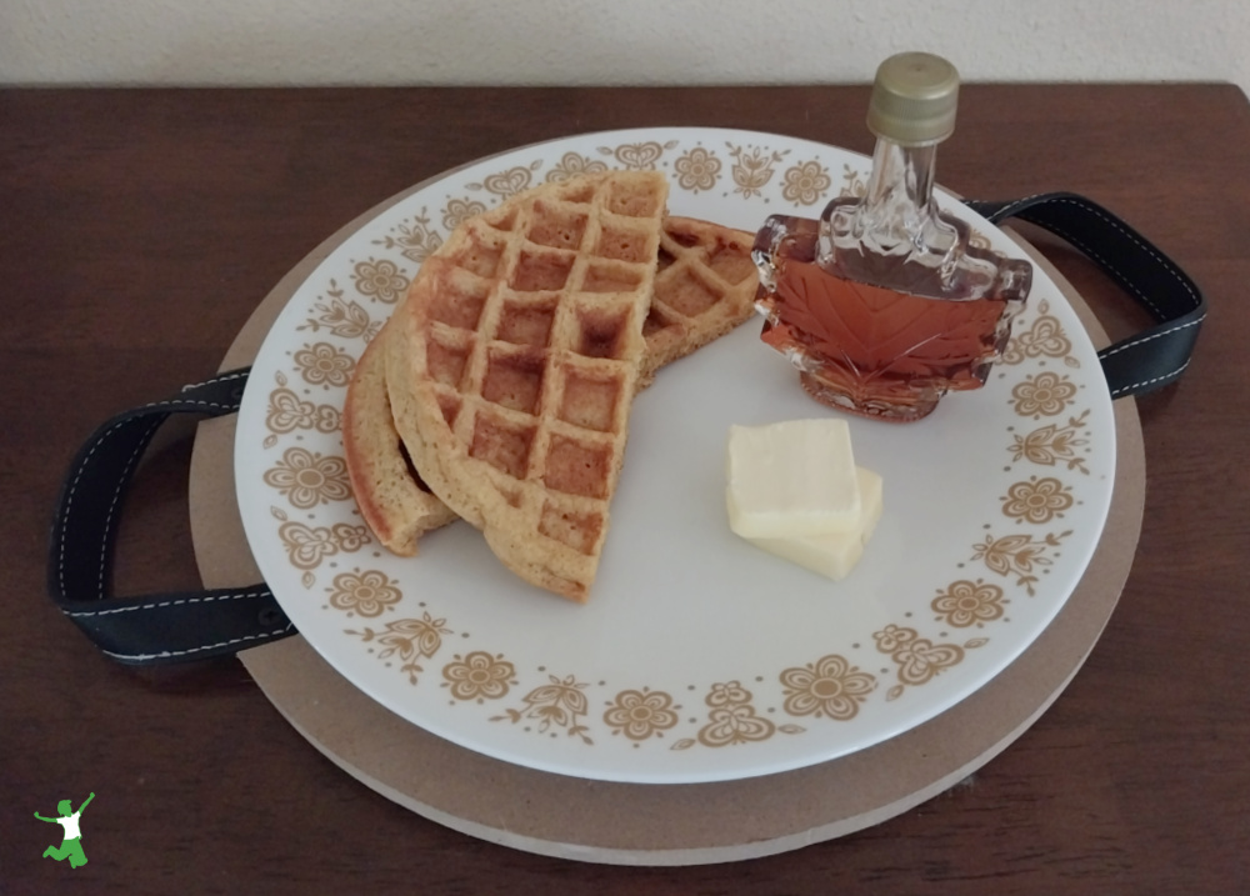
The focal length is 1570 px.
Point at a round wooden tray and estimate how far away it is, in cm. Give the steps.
Location: (654, 807)
Edge pixels: (241, 657), (1036, 717)
Span in the image = √((1036 − 241)² + (717 − 657)²) = 797 px
Real span ≈ 22.2 cm
Distance = focal length × real span ÷ span in the image = 1570 × 22.2 ÷ 797 = 43.7 cm
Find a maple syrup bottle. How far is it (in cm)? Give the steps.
Location: (890, 270)
Edge pixels: (873, 415), (918, 53)
Span in the image = √((918 − 873)² + (415 − 53)²) = 365 px
Real span ≈ 11.5 cm
Distance = focal length × real span ÷ span in the image = 1570 × 11.5 ÷ 365 = 49.5 cm
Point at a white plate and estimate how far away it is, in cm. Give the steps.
Location: (673, 552)
Edge pixels: (241, 502), (1098, 534)
Span in the image = √((1098 − 241)² + (534 − 502)²) = 858 px
Real span ≈ 25.5 cm
Distance = focal length × real span ÷ span in the image = 1570 × 25.5 ÷ 858 = 46.7 cm
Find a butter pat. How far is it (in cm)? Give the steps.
Location: (836, 544)
Edge pixels: (793, 562), (881, 502)
Span in the image = √((881 − 793)² + (562 − 502)²) = 107 px
Real span ≈ 3.2 cm
Distance = focal length × real span ÷ span in the image = 1570 × 3.2 ÷ 107 = 47.0 cm
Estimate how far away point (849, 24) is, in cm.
61.9
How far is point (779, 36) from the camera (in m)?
0.629
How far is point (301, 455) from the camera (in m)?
0.493
